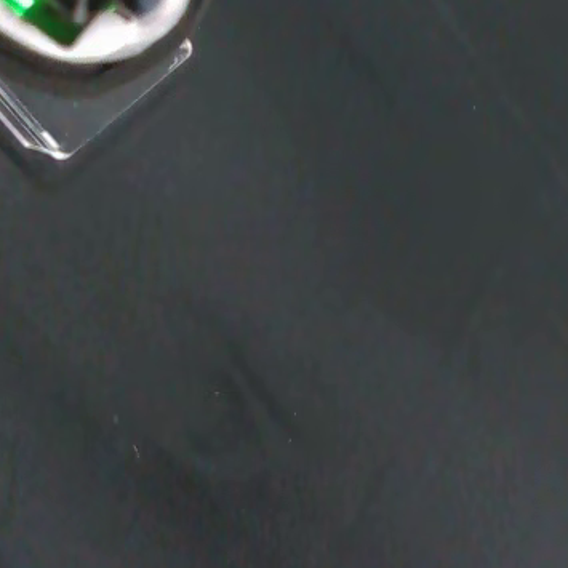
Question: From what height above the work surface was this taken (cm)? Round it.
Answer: 30

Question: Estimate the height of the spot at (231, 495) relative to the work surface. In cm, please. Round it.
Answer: 0

